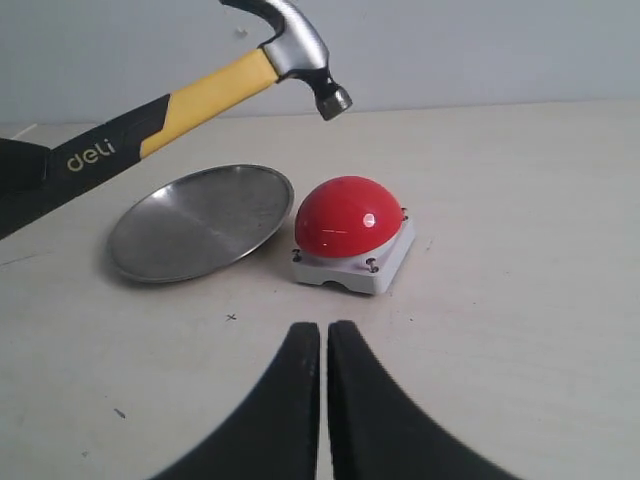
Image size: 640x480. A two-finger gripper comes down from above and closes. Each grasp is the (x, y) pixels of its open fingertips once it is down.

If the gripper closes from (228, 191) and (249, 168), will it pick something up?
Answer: Yes

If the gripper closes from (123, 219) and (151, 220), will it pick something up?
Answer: Yes

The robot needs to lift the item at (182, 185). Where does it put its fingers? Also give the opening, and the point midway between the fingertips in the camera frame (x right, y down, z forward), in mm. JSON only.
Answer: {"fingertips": [[108, 233], [149, 229]], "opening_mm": 55, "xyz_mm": [-216, 12, 565]}

